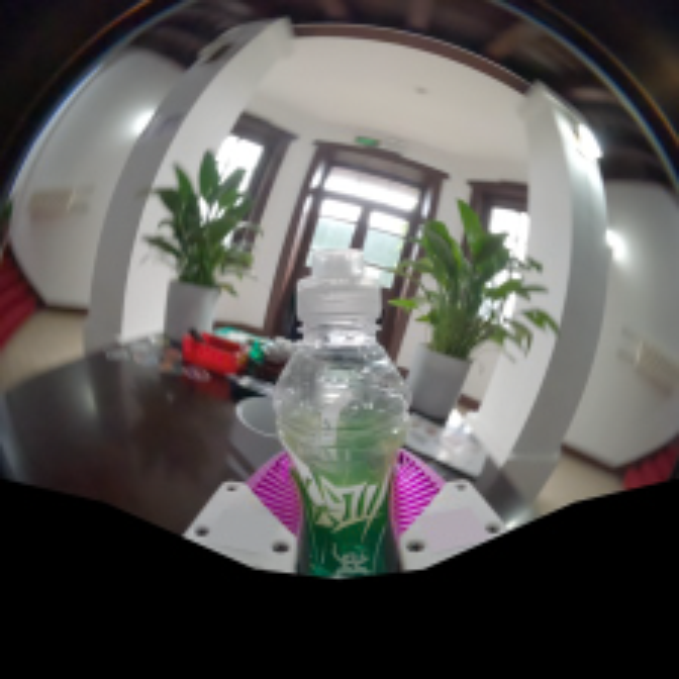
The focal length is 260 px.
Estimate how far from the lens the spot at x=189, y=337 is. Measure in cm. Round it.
About 51 centimetres
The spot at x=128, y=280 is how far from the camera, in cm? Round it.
About 98 centimetres
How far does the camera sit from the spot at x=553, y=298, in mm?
About 938 millimetres
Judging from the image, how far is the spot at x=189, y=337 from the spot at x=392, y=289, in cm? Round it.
About 325 centimetres
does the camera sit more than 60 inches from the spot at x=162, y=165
No
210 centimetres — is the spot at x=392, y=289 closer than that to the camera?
No
